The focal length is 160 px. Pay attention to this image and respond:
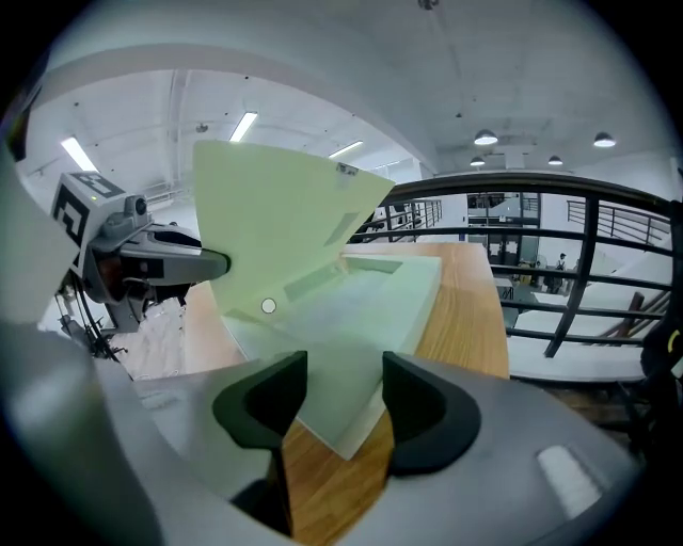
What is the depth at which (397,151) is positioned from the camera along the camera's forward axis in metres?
4.41

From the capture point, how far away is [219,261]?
0.445 feet

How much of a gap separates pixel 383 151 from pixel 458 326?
243.15 inches

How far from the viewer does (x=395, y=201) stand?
0.77 m

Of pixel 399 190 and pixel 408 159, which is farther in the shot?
pixel 408 159

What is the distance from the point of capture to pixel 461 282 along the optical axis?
305mm

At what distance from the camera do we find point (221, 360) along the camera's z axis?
0.22 metres

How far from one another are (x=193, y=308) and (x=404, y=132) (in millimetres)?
3771

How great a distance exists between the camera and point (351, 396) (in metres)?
0.09

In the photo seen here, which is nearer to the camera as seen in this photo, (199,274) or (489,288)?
(199,274)

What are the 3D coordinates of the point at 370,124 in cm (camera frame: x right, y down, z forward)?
(43.8, -215.3, 183.1)

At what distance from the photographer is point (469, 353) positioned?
15.3 centimetres

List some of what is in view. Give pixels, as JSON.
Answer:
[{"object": "small round stud", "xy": [268, 305]}]

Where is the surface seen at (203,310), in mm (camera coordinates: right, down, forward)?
(-441, 125, 418)

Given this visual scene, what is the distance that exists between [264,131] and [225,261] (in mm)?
4975

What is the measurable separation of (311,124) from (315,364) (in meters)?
5.18

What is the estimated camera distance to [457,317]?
0.22m
